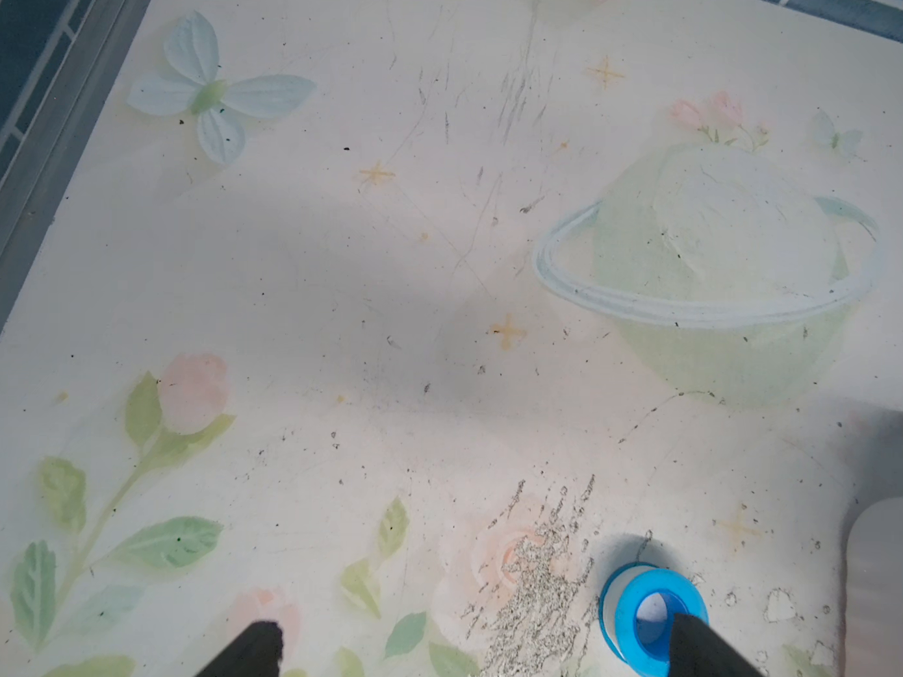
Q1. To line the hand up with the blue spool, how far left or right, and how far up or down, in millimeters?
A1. Right 89 mm, then down 138 mm.

